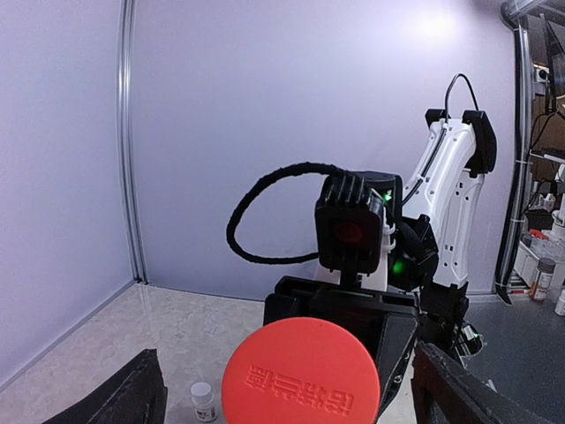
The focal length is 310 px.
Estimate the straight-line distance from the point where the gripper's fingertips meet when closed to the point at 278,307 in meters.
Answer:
0.100

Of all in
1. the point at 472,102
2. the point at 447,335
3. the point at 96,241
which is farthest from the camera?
the point at 96,241

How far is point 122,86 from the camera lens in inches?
28.24

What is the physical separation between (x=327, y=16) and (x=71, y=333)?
3.026 feet

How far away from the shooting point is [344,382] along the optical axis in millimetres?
83

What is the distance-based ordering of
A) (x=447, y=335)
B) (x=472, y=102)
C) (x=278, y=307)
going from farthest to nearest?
(x=472, y=102), (x=447, y=335), (x=278, y=307)

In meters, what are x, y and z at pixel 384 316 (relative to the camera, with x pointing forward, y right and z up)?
(0.177, 0.061, -0.063)

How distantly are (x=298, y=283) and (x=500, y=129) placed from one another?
2.244ft

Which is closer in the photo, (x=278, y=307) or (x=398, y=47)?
(x=278, y=307)

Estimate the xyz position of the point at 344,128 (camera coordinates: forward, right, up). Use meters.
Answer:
(0.674, 0.137, 0.188)

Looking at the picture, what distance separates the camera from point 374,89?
64.0 cm

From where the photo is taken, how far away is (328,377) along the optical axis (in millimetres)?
85

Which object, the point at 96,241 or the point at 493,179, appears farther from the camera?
the point at 96,241

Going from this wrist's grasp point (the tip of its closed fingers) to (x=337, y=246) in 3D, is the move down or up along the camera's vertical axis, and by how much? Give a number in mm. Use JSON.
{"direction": "up", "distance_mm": 32}

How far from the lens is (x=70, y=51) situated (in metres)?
0.521

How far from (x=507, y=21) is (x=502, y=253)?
588mm

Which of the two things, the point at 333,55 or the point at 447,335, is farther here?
the point at 333,55

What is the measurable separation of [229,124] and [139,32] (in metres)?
0.389

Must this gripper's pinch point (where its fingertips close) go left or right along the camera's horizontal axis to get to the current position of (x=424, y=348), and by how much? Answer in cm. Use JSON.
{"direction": "right", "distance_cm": 4.4}

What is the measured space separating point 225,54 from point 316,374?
2.437ft

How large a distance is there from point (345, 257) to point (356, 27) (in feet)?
2.085

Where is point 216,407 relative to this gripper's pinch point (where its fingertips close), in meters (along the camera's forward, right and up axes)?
(0.309, -0.103, -0.246)

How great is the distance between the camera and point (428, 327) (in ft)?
1.682

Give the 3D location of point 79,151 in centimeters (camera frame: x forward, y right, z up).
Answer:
(61.0, -47.3, 14.1)

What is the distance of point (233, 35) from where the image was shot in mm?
659

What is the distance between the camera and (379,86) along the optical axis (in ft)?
2.088

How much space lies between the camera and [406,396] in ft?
1.354
